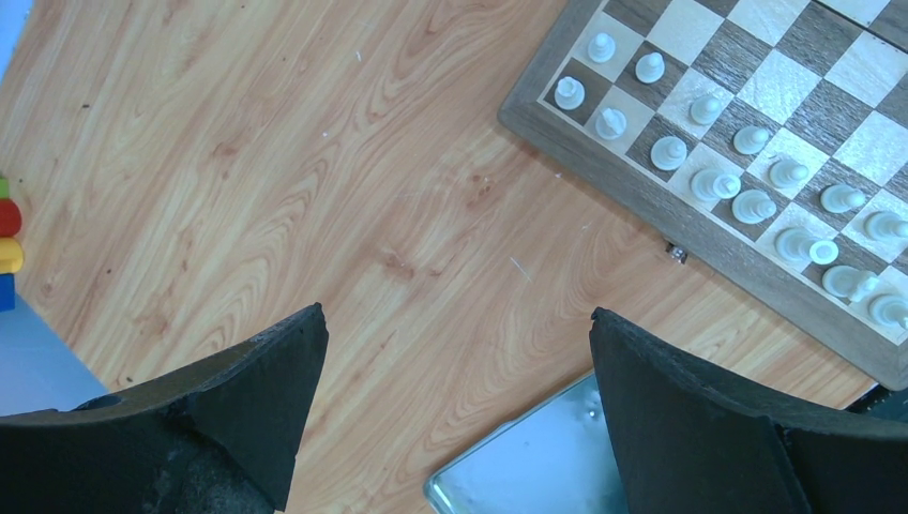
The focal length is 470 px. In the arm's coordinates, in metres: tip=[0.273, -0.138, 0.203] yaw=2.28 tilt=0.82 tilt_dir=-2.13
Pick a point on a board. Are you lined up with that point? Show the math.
Board: pixel (799, 66)
Going straight down, the gripper lands at: (539, 256)
Offset right in the picture: about 0.142 m
Offset up in the picture: about 0.114 m
Picture right, in the arm's axes = (cos(yaw), sin(yaw)) = (cos(2.28), sin(2.28)) = (-0.651, 0.759)
Picture up, in the arm's axes = (-sin(yaw), cos(yaw)) = (-0.759, -0.651)
Move = offset right * picture right + offset up * picture up = 0.142 * (-0.651, 0.759) + 0.114 * (-0.759, -0.651) = (-0.179, 0.034) m
Target = tip + move = (0.273, -0.138) + (-0.179, 0.034) = (0.094, -0.104) m
Length of the move = sqrt((-0.179)^2 + 0.034^2) = 0.182 m
Lined up (within 0.02 m)? 0.182 >= 0.02, so no
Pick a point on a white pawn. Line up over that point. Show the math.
White pawn: pixel (755, 208)
Going straight down, the gripper lands at: (539, 256)
Offset right in the picture: about 0.124 m
Offset up in the picture: about 0.037 m
Picture right, in the arm's axes = (cos(yaw), sin(yaw)) = (cos(2.28), sin(2.28)) = (-0.651, 0.759)
Picture up, in the arm's axes = (-sin(yaw), cos(yaw)) = (-0.759, -0.651)
Move = offset right * picture right + offset up * picture up = 0.124 * (-0.651, 0.759) + 0.037 * (-0.759, -0.651) = (-0.109, 0.070) m
Target = tip + move = (0.273, -0.138) + (-0.109, 0.070) = (0.164, -0.068) m
Length of the move = sqrt((-0.109)^2 + 0.070^2) = 0.130 m
Lined up already (within 0.02 m)? 0.130 >= 0.02, so no
